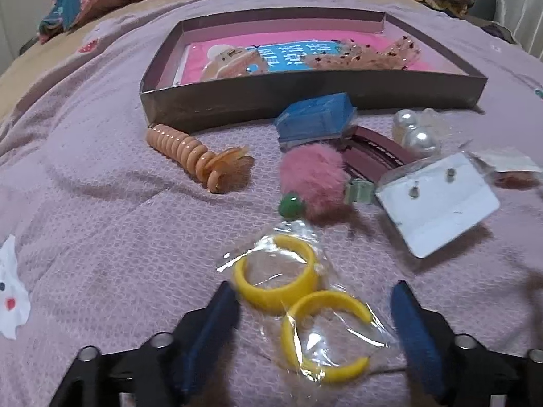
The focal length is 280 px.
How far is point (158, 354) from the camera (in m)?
0.065
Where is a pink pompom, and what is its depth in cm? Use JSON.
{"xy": [313, 173], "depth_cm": 12.8}
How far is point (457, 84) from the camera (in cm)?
20.2
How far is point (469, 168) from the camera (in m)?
0.135
